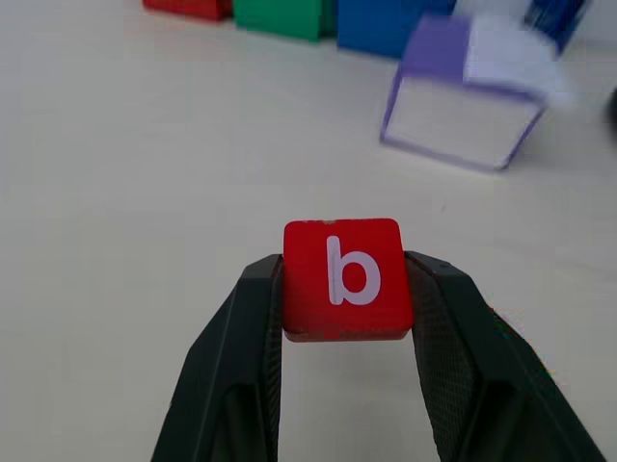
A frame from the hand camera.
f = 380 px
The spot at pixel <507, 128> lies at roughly 25.7 cm from the camera.
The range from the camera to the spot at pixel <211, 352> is 6.4 cm.
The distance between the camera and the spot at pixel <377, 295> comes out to 9.0 cm.
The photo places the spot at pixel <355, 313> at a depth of 8.9 cm.
